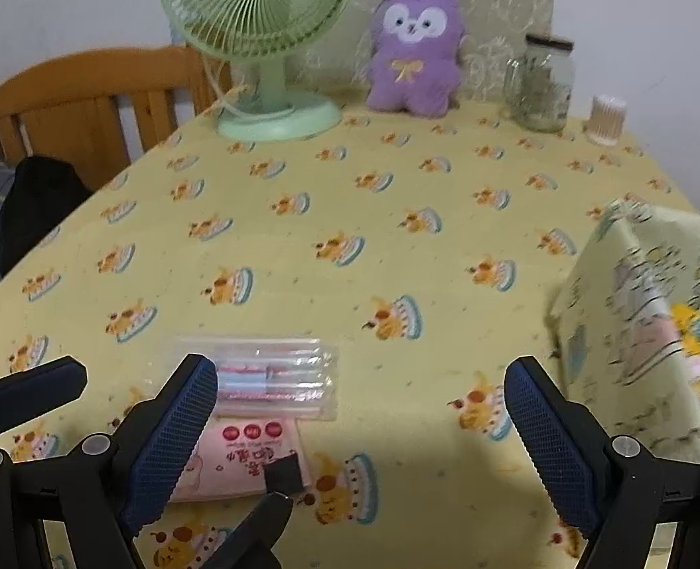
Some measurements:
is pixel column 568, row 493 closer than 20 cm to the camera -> yes
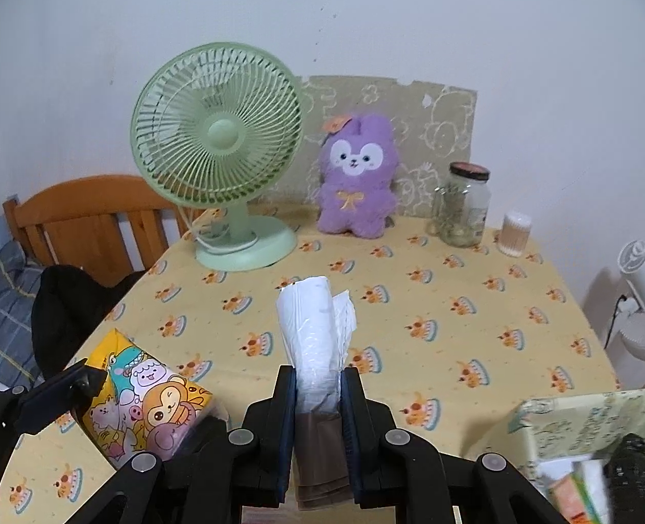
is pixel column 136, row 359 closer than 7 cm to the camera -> no
